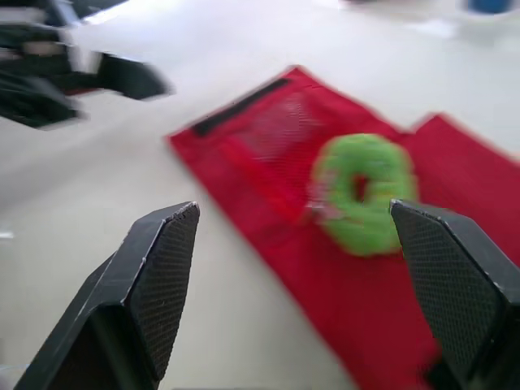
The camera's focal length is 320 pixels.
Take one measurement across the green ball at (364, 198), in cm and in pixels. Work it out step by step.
Actual span ≈ 7.7 cm
Opposite edges: (364, 134), (364, 255)
Span in the image = 255 - 134 = 121 px
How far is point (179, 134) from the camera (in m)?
0.34
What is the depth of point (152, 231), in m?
0.07
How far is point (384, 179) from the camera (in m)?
0.19
